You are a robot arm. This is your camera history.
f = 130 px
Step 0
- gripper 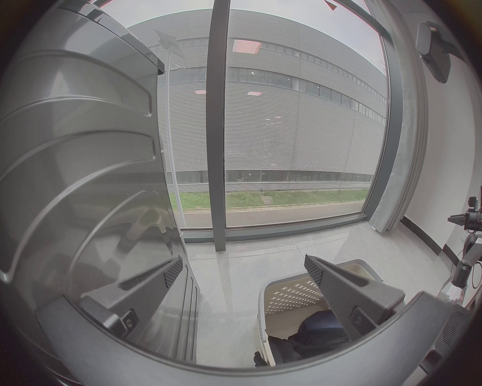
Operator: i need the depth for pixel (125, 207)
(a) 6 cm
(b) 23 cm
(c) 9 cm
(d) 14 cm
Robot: d
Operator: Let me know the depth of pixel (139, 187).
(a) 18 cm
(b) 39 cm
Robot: a
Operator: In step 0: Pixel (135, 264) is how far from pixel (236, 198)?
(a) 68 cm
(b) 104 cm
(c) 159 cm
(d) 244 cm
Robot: a
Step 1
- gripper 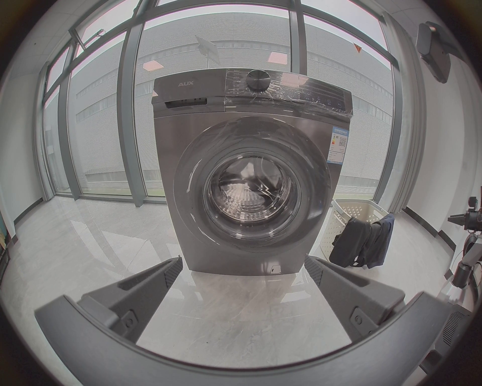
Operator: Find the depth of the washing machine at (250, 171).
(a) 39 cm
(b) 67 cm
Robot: a
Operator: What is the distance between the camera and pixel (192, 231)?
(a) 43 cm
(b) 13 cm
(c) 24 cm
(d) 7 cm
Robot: a
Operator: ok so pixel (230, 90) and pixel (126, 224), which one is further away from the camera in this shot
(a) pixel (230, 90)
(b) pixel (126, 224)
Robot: b
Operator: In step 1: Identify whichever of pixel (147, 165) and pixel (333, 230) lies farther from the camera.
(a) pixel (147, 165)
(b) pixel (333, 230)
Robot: a
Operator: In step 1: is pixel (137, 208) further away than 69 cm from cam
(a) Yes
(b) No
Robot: a
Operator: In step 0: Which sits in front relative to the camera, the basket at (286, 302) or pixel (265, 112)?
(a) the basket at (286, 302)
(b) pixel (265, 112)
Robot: a
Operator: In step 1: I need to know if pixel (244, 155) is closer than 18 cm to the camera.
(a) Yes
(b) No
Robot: b
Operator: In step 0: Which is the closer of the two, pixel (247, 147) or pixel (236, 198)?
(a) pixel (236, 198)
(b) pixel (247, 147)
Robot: b
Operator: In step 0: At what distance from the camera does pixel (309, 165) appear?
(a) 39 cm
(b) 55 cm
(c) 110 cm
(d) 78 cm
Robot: d
